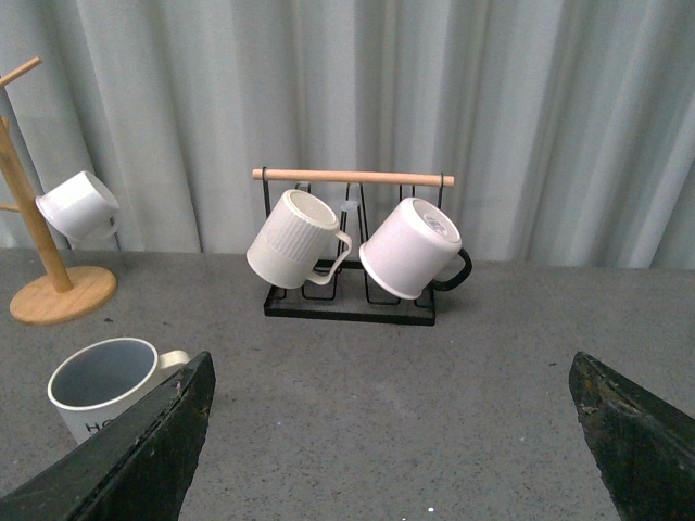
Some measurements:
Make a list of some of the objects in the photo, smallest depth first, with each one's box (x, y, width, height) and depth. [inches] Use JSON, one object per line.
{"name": "white mug", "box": [48, 338, 142, 106], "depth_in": 15.1}
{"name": "white mug", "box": [359, 198, 113, 102], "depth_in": 18.4}
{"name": "white mug", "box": [247, 190, 105, 99], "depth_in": 19.8}
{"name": "white mug", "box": [36, 170, 83, 72], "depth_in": 21.4}
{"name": "wooden mug tree", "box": [0, 58, 117, 267], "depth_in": 23.8}
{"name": "black dish rack", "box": [253, 167, 201, 159], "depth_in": 23.9}

